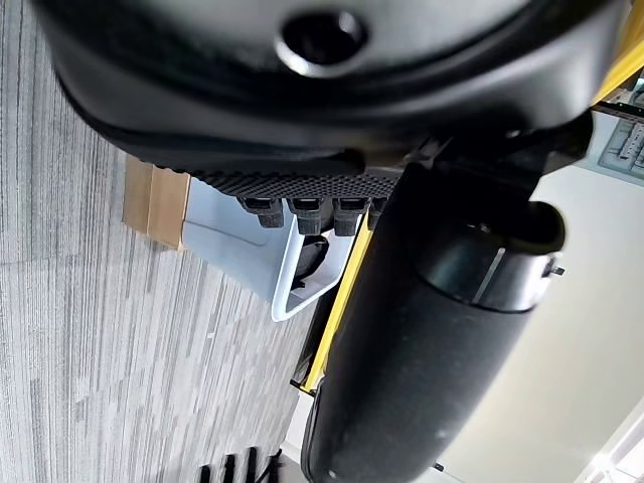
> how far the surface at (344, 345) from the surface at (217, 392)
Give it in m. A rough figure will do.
roughly 1.56 metres
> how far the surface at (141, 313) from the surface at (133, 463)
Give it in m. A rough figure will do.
roughly 0.59 metres
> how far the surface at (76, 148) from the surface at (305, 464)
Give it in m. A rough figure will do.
roughly 0.70 metres
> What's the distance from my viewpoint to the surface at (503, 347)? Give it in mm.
Estimated at 60 millimetres.
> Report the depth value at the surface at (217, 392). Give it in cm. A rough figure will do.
It's about 140 centimetres away.
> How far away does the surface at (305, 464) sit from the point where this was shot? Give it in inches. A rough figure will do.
The camera is 4 inches from the surface at (305, 464).
